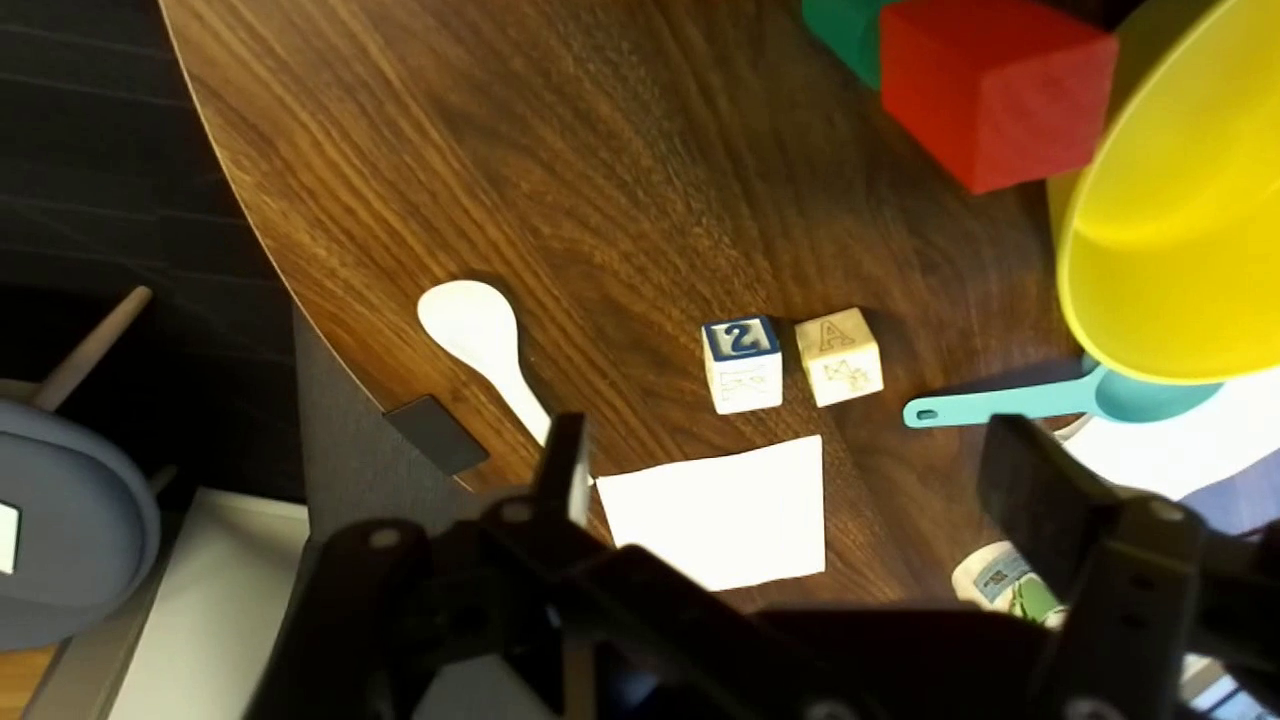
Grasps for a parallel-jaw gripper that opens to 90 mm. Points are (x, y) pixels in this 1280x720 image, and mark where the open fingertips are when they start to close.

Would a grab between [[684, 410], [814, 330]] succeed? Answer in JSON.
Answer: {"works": false, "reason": "blocked"}

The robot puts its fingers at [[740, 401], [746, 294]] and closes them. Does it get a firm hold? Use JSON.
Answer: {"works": true}

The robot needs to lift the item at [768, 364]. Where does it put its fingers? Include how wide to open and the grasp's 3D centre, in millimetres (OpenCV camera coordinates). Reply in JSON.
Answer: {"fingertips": [[700, 291], [713, 414]], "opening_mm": 73, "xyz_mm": [28, -3, 338]}

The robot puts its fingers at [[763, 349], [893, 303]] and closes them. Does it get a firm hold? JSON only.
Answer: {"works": false, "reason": "blocked"}

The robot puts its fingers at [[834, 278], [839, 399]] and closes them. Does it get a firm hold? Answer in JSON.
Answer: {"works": true}

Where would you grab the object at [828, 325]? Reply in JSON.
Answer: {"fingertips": [[804, 404], [878, 280]]}

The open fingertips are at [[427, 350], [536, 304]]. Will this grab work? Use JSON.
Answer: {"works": true}

